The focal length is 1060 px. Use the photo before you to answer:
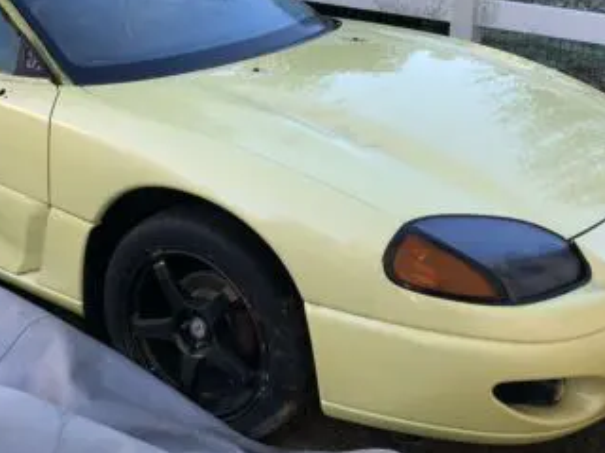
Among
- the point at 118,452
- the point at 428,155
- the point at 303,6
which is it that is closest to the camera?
the point at 118,452

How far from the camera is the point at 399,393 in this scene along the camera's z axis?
2807 millimetres

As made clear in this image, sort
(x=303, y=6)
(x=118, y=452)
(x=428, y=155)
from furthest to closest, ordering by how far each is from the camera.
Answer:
(x=303, y=6) > (x=428, y=155) > (x=118, y=452)

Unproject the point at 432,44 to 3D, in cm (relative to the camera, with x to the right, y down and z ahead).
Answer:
(49, -69, 404)

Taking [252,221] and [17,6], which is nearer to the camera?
[252,221]

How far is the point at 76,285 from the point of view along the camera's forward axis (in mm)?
3304

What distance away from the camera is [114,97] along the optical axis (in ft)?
10.6

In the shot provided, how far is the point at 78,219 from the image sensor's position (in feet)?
10.6

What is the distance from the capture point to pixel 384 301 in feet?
9.00

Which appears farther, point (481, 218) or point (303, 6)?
point (303, 6)

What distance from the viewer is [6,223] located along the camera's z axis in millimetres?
3390

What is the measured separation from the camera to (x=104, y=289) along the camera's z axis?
3.24 metres

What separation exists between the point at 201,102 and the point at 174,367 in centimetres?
81

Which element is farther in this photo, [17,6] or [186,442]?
[17,6]

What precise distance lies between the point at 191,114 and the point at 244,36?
73 cm

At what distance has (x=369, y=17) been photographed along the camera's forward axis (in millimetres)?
6691

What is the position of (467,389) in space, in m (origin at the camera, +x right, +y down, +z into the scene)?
(0.41, 0.40, 2.74)

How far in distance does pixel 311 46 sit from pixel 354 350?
142cm

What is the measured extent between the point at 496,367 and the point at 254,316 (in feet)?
2.15

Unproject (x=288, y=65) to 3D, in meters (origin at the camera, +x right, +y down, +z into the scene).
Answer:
(-0.05, -0.55, 3.61)

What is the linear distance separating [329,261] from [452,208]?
35 centimetres

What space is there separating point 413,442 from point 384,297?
70 cm

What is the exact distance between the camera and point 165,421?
2862mm
